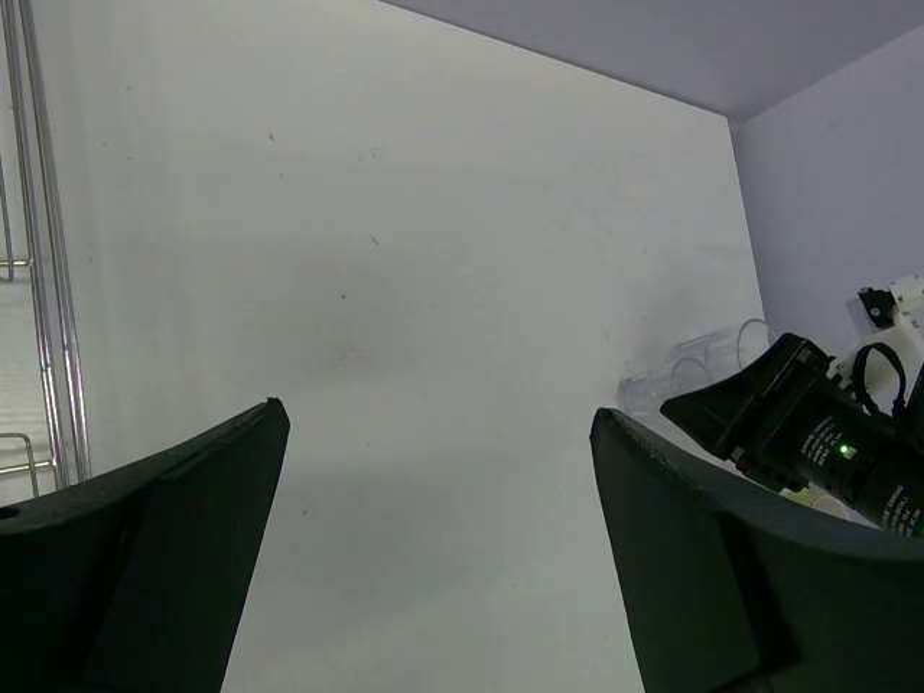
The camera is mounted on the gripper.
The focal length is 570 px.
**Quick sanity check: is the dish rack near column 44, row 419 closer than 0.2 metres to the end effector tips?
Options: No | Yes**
No

